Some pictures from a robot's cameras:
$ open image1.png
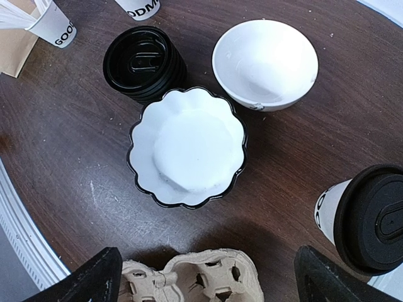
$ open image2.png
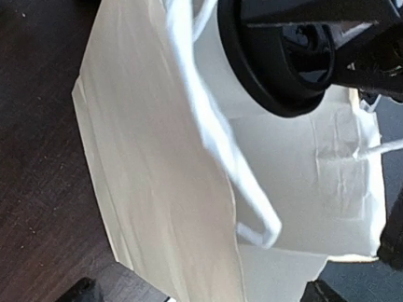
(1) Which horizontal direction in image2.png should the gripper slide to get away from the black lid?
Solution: left
